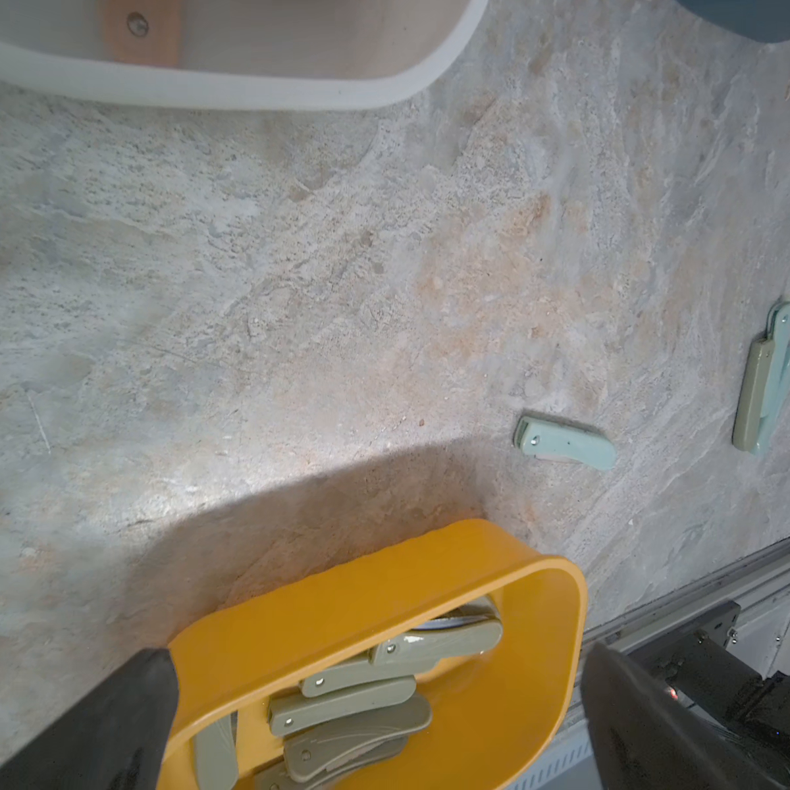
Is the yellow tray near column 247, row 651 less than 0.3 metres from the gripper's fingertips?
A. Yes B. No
A
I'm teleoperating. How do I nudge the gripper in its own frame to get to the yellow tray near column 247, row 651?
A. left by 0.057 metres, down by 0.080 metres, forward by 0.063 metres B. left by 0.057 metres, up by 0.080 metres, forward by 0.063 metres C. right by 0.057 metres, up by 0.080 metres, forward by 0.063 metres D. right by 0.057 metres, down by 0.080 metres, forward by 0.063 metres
A
